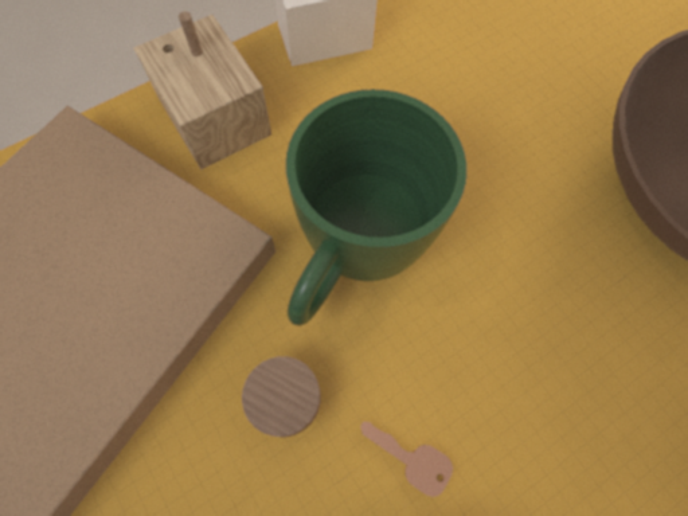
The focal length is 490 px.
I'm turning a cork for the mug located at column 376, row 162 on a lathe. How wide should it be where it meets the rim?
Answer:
3.0 inches
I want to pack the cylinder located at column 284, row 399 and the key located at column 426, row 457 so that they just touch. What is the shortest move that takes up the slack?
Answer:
0.9 inches
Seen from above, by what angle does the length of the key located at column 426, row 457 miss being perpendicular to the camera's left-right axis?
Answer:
60°
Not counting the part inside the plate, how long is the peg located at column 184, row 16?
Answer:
1.0 inches
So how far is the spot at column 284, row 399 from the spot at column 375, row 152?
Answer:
5.8 inches
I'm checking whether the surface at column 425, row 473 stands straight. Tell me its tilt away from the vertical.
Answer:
90°
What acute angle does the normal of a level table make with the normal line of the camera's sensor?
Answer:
21°
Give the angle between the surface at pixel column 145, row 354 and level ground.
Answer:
0°
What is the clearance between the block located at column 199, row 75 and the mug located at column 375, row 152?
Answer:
1.8 inches
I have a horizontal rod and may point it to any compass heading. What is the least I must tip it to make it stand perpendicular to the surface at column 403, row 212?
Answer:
90°
